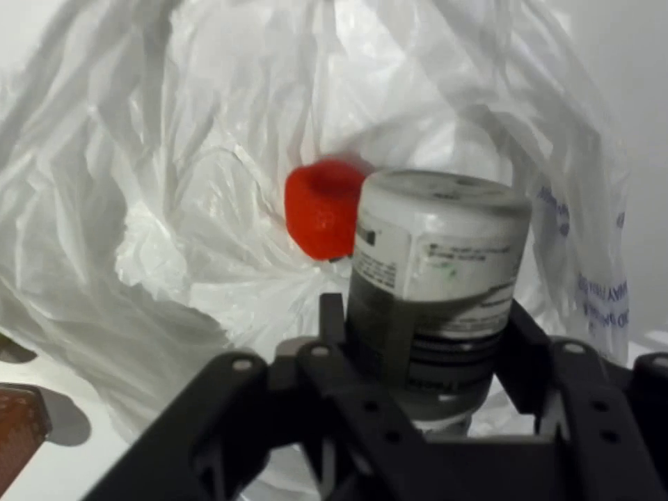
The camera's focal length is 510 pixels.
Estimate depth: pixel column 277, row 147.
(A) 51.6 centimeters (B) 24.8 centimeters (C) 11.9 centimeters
(B)
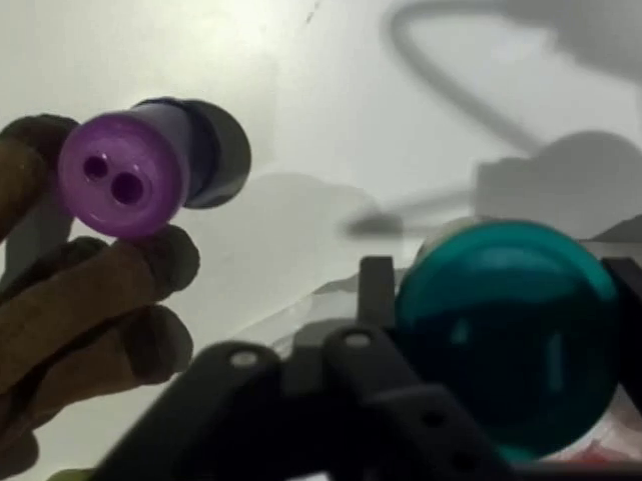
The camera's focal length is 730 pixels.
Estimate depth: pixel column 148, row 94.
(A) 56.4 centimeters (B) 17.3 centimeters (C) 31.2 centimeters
(C)
